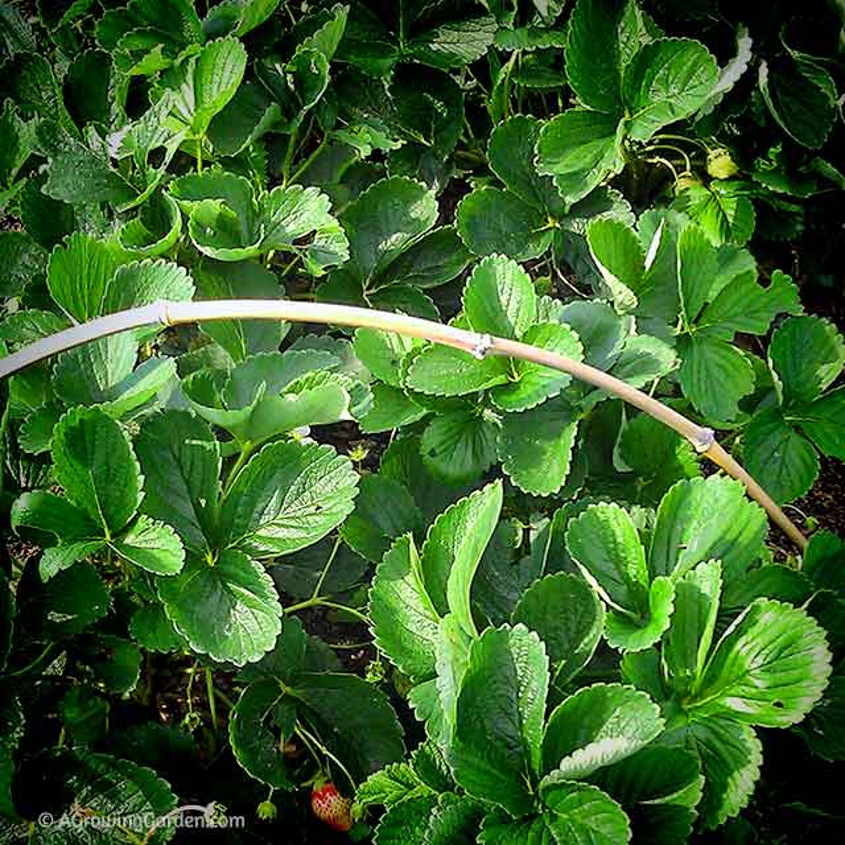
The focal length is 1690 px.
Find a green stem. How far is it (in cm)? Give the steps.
Location: (326, 605)
Opposite edges: (284, 608), (369, 617)
Size in pixels = sqrt((369 - 284)**2 + (617 - 608)**2) = 85 px
True size ~ 4.7 cm
Depth = focal length * true size / size in pixels = 1690 * 4.7 / 85 = 93.4 cm
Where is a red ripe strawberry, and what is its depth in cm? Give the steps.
Location: (332, 807)
Opposite edges: (317, 788), (349, 829)
Size in pixels = sqrt((349 - 317)**2 + (829 - 788)**2) = 52 px
True size ~ 2.7 cm
Depth = focal length * true size / size in pixels = 1690 * 2.7 / 52 = 87.8 cm
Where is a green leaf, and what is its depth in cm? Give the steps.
Location: (501, 718)
Opposite edges: (493, 803), (508, 629)
Size in pixels = sqrt((508 - 493)**2 + (803 - 629)**2) = 175 px
True size ~ 7.7 cm
Depth = focal length * true size / size in pixels = 1690 * 7.7 / 175 = 74.4 cm
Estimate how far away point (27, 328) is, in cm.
91.4
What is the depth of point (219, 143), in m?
1.049
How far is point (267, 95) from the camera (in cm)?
106.4
